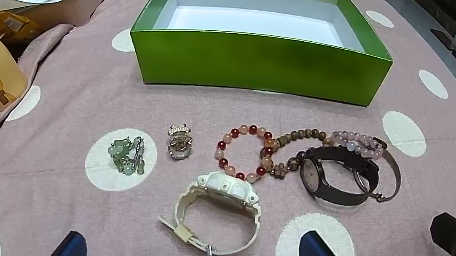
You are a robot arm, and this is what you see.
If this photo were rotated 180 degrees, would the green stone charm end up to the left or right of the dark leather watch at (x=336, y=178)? Right.
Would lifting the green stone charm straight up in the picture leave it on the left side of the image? Yes.
